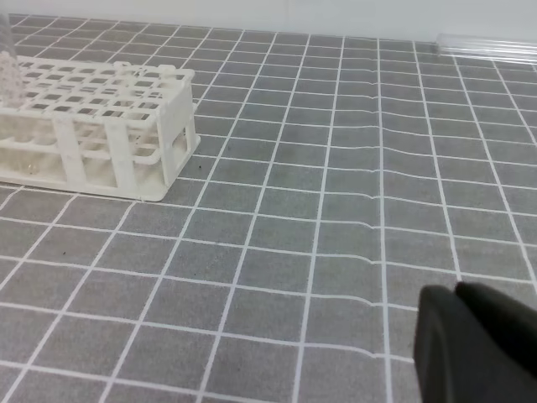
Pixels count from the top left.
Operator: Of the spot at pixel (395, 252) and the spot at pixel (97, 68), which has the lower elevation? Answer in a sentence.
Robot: It's the spot at pixel (395, 252).
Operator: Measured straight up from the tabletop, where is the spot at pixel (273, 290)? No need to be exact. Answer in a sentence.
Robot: Its height is 0 millimetres.
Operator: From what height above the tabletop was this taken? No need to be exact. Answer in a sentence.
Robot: The camera is at 229 millimetres.
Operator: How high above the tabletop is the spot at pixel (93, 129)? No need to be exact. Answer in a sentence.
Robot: Its height is 55 millimetres.
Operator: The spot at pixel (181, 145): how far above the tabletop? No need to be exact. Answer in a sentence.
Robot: It's 18 millimetres up.
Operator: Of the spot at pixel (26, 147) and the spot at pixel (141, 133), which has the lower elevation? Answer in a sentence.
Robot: It's the spot at pixel (26, 147).
